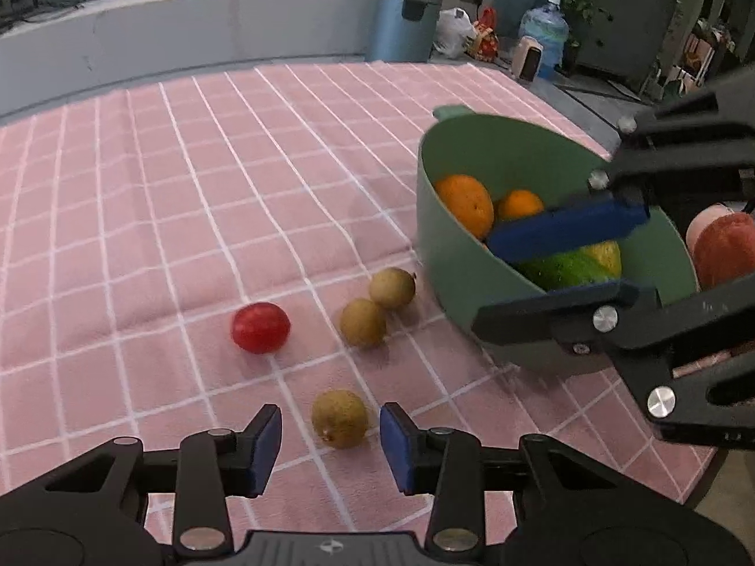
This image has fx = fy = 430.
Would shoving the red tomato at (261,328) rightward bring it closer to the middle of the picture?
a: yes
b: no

a: yes

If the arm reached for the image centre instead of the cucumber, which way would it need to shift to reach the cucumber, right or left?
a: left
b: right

b: right

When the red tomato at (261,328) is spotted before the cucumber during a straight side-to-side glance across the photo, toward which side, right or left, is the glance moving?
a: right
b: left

a: right

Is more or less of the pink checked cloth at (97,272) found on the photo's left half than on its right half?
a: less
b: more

b: more

